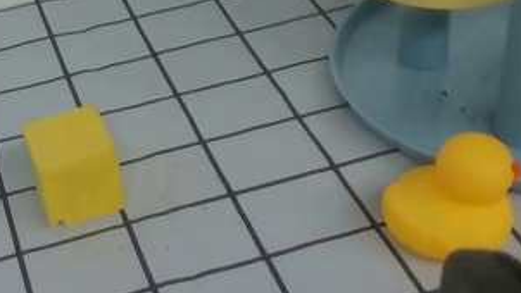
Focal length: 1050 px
Leave the leftmost of the two items and take the other. Which one gets taken, the yellow duck or the yellow cube @ (73, 152)? The yellow duck
If a finger tracing straight across the picture must touch the yellow duck before the yellow cube @ (73, 152), does it start from the right or left? Right
